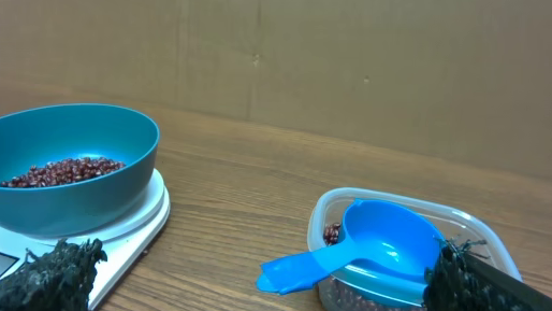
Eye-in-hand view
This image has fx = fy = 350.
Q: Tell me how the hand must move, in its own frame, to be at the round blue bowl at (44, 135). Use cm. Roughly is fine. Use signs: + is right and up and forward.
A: (-24, -8, +27)
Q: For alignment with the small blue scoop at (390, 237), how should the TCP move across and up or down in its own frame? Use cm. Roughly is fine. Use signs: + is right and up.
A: (+11, -15)
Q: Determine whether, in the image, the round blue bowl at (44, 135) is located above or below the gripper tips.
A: above
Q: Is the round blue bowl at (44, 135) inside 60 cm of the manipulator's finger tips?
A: yes
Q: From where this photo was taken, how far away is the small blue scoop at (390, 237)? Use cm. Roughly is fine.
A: 32
